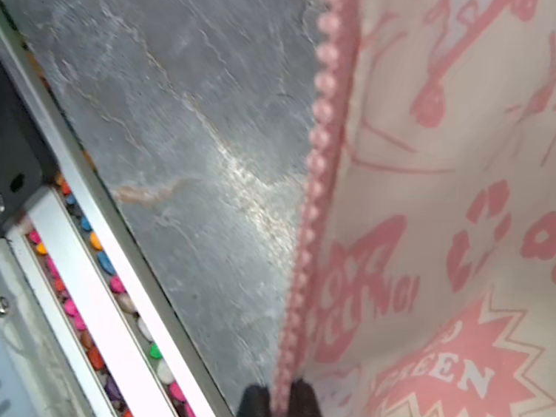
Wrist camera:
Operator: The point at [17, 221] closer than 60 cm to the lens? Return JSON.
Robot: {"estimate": true}
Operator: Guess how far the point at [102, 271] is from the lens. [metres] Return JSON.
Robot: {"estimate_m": 0.258}
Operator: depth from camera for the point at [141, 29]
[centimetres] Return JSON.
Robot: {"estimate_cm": 23.3}
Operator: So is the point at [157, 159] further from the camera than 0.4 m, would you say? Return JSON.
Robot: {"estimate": false}
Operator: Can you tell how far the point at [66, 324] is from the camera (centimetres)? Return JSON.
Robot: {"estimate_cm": 26.4}
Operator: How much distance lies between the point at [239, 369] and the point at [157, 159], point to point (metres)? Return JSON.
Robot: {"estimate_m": 0.096}
